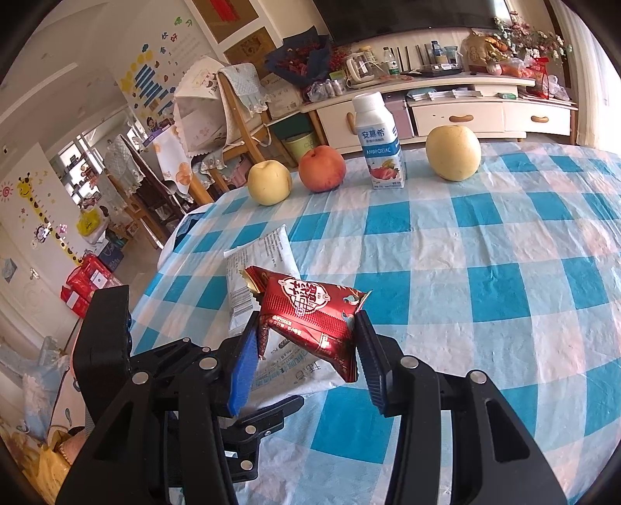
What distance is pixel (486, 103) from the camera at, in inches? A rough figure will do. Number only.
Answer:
32
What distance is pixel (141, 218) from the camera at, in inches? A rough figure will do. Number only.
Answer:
74
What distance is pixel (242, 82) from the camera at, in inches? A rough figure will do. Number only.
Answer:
44
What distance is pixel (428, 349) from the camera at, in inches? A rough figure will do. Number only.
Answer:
6
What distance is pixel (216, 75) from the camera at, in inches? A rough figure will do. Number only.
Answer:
39
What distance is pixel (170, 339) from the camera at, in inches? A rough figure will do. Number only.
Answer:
11
